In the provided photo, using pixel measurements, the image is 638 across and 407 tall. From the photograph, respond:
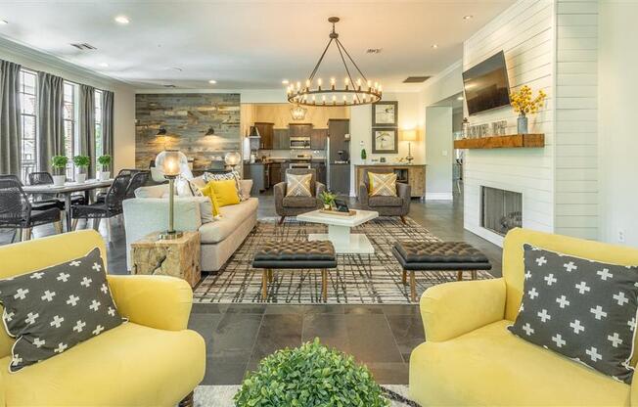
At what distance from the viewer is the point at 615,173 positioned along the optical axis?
13.5ft

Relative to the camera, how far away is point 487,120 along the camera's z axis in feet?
19.9

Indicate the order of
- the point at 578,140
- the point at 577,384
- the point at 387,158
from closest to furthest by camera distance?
the point at 577,384, the point at 578,140, the point at 387,158

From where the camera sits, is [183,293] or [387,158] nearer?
[183,293]

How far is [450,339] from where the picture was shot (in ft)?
5.71

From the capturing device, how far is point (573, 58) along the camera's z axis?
14.1ft

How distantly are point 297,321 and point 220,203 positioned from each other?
320 cm

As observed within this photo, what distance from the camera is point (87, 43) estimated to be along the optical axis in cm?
685

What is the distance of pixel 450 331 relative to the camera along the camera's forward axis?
5.77ft

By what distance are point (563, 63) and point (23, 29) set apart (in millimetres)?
7232

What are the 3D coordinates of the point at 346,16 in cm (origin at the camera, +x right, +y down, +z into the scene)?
(37, -248, 545)

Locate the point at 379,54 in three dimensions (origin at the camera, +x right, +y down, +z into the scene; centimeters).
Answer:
(110, -274, 755)

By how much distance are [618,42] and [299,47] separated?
15.0 feet

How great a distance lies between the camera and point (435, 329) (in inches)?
68.3

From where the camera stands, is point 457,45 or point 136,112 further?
point 136,112

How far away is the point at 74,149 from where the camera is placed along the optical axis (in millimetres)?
9117

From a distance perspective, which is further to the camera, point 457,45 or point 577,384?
point 457,45

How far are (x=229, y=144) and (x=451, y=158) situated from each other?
6.26m

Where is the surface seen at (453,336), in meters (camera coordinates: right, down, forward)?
(0.58, 0.57, 1.76)

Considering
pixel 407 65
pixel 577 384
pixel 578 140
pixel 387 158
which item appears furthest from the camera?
pixel 387 158

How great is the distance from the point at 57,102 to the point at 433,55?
7436 mm

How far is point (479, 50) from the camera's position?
6.35 meters

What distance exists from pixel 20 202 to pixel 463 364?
529 cm
